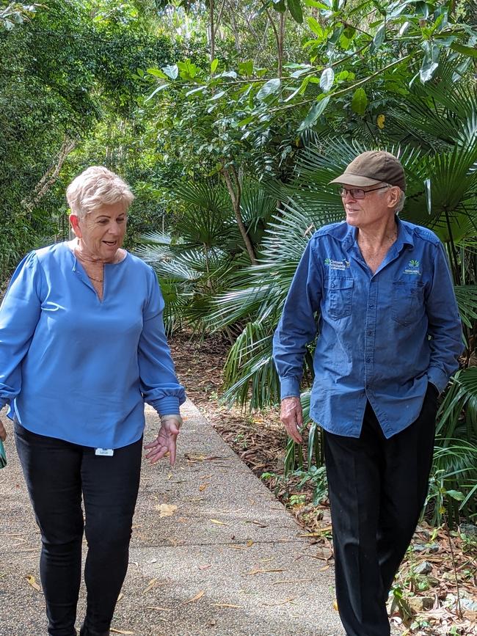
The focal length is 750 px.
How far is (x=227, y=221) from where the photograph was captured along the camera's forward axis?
28.7ft

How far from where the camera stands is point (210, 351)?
11578mm

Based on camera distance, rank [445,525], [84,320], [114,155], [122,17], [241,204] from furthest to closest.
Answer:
[114,155] > [122,17] > [241,204] > [445,525] > [84,320]

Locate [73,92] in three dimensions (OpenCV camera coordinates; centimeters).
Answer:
(-353, -481, 1598)

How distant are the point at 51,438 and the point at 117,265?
0.67m

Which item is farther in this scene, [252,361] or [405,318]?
[252,361]

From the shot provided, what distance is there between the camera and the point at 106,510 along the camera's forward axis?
261cm

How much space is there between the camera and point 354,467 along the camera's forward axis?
2834 millimetres

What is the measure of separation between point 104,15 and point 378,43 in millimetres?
14950

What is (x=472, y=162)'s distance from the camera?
416 centimetres

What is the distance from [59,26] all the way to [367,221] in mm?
14389

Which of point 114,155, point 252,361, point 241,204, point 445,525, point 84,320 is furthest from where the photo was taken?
point 114,155

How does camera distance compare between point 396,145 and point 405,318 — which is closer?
point 405,318

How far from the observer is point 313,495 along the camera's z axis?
5.19 metres

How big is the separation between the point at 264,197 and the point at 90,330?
5745mm

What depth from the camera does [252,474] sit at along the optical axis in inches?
221

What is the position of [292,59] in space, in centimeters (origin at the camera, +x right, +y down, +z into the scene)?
(98, -470, 1359)

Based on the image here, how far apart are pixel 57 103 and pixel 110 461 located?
13675 mm

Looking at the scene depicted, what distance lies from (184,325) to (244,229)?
9.45ft

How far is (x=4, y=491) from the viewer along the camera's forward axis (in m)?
5.00

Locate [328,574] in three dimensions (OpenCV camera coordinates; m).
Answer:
(0.46, 1.30, 3.80)

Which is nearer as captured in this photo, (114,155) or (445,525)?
(445,525)

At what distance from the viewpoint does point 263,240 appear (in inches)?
270
